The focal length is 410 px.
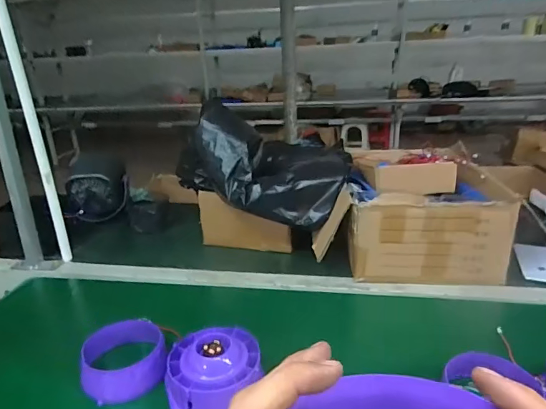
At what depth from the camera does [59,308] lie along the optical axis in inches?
37.68

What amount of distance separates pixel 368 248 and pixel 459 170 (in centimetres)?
31.1

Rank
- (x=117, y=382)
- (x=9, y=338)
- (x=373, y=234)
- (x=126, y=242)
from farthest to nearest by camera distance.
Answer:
1. (x=126, y=242)
2. (x=9, y=338)
3. (x=373, y=234)
4. (x=117, y=382)

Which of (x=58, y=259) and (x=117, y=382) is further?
(x=58, y=259)

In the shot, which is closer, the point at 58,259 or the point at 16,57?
the point at 16,57

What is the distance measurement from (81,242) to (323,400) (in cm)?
102.1

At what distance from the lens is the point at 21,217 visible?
887 mm

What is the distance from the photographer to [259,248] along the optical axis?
0.97m

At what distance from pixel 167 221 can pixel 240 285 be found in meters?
0.35

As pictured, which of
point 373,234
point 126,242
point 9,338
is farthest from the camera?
point 126,242

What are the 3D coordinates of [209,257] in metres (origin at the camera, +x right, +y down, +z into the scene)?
(-0.156, 0.129, 1.003)

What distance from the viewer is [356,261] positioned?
0.80 meters

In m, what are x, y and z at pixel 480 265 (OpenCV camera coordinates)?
(0.390, 0.115, 0.770)

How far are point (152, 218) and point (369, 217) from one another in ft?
2.00

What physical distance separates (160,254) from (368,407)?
925 mm

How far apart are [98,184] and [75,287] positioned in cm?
26.8

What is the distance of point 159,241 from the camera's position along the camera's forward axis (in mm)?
1088

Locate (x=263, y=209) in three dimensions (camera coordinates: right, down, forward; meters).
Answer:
(-0.018, 0.009, 0.809)

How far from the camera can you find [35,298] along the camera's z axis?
908mm

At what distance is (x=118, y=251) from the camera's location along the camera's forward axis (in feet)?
3.56

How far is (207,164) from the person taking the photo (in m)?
0.87

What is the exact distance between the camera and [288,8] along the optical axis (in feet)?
7.47

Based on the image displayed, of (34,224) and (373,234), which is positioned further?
(34,224)
